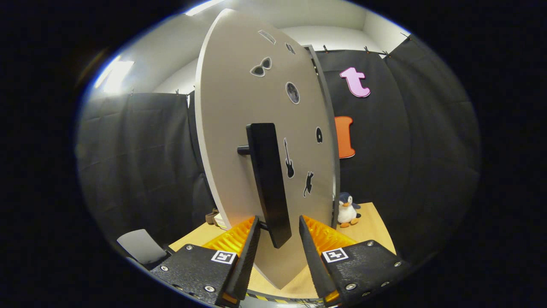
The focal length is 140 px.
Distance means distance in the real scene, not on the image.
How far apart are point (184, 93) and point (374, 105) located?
172.3 cm

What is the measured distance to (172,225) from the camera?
842 millimetres

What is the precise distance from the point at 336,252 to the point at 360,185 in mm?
862

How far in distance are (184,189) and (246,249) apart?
1.229 meters

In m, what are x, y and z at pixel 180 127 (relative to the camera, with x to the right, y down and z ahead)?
(-0.889, -0.335, 1.023)

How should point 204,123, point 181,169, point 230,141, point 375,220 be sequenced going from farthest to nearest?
point 181,169
point 375,220
point 230,141
point 204,123

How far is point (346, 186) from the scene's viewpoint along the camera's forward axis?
31.64 inches

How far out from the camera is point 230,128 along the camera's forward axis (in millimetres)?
127

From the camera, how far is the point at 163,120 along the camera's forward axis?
89.7 centimetres

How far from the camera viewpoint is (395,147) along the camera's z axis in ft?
2.073

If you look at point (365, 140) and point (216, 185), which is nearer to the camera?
point (216, 185)

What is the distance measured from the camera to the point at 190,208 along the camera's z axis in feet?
3.305

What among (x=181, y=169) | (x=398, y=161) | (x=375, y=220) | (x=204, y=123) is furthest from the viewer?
(x=181, y=169)

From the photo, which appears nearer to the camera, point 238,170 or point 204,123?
point 204,123

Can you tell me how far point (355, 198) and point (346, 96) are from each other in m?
0.747

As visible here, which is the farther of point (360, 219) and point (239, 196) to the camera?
point (360, 219)

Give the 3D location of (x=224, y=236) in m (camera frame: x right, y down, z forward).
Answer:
(-0.047, 0.077, 0.099)

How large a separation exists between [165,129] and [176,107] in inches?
11.19

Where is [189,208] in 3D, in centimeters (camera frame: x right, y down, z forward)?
(-79.0, 49.5, 99.9)

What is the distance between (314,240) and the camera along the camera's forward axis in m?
0.095

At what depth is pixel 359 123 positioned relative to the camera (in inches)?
27.65

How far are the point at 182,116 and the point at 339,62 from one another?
4.568 feet

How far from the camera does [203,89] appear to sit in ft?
0.329
